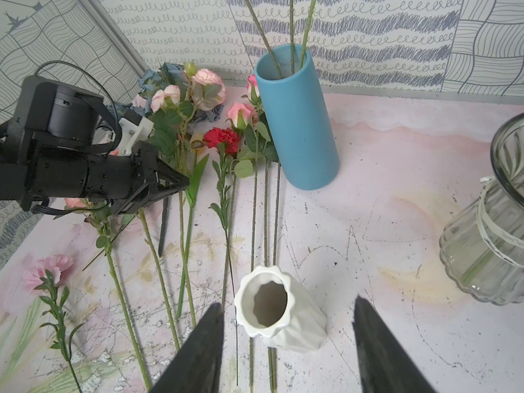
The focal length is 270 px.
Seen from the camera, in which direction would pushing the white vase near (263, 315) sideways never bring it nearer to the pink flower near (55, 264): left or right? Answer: Right
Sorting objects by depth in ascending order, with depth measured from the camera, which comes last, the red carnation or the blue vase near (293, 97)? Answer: The red carnation
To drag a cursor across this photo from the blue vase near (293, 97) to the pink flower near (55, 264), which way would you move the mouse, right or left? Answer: Left
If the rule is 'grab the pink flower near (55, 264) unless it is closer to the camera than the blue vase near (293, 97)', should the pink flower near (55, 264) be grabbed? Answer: Yes
